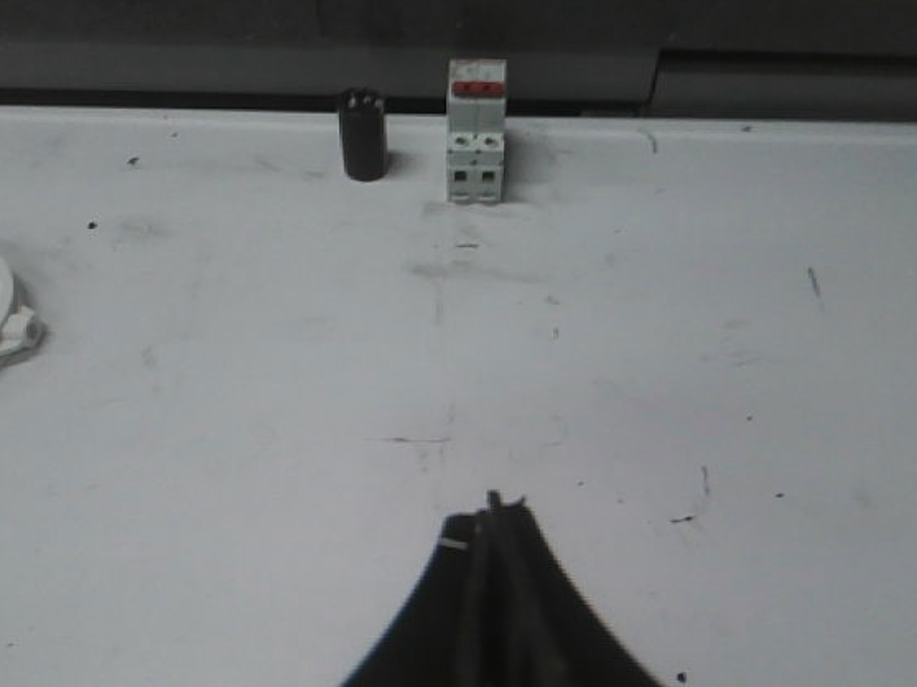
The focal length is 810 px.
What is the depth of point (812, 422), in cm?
42.2
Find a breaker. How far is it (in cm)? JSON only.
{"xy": [476, 98], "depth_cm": 48.3}
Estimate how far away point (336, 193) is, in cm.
53.1
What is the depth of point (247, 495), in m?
0.39
